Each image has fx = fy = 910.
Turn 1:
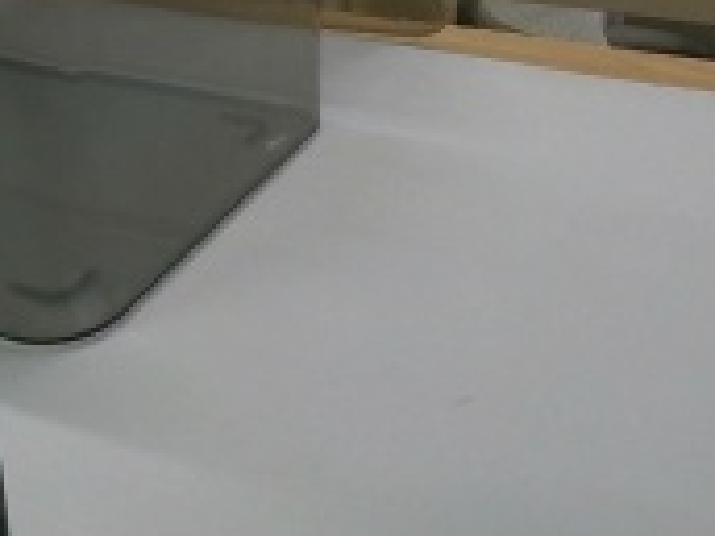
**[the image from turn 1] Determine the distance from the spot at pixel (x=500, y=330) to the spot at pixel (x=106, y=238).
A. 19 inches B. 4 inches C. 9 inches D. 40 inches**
B

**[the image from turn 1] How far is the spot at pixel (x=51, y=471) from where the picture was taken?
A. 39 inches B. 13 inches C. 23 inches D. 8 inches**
D

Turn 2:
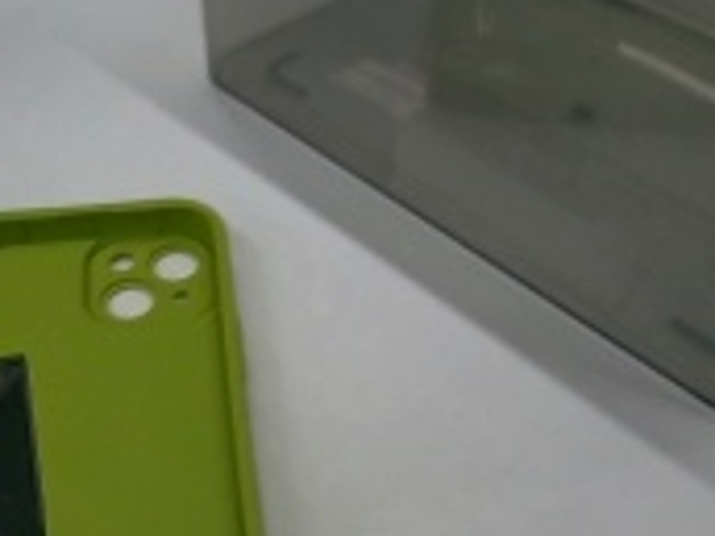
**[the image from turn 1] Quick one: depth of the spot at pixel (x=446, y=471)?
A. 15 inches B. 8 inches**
B

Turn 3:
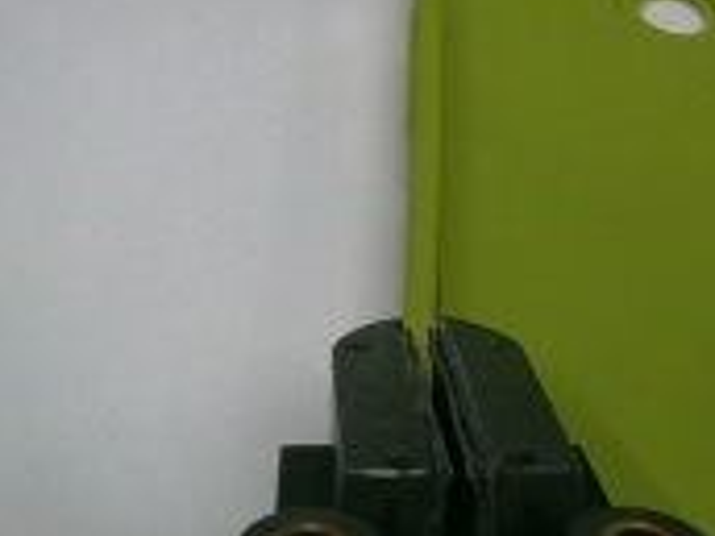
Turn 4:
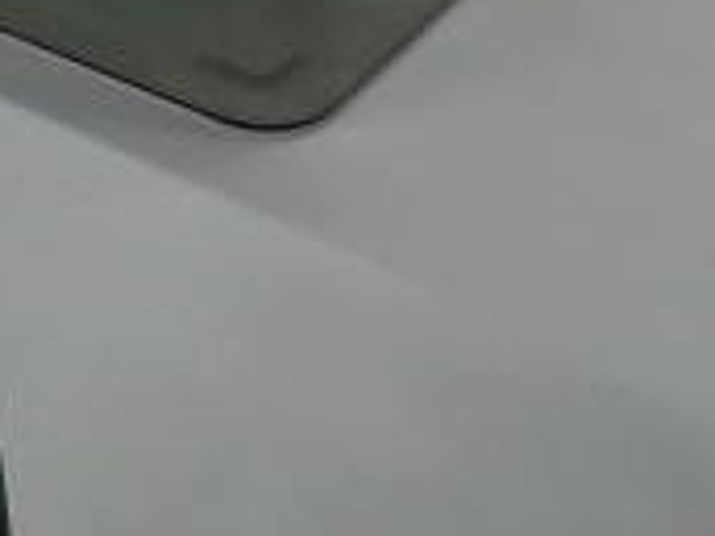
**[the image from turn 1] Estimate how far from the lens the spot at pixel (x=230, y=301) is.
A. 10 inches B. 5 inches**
A

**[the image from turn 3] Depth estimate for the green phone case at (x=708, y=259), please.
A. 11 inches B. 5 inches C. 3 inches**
B

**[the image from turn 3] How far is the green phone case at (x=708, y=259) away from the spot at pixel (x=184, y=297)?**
3 inches

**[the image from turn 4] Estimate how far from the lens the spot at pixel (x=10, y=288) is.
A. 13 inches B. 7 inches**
B

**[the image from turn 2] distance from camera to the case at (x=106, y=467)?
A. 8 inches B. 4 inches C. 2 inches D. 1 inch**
A

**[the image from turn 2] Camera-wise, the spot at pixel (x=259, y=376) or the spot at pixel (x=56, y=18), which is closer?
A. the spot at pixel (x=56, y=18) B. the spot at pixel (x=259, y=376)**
B

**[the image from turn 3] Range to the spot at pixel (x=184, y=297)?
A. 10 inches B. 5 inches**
B

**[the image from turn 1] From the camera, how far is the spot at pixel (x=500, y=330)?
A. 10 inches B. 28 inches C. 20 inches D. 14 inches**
A

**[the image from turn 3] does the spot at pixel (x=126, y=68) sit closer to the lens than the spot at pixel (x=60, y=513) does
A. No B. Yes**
A

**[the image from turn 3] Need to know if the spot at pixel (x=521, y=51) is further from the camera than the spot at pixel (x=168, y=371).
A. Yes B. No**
A

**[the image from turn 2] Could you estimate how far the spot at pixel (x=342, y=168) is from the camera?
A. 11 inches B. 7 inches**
A

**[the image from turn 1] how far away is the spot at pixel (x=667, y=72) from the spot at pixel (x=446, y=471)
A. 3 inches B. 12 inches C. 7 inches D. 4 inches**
B

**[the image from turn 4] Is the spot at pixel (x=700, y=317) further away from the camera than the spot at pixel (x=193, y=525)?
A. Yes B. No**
A

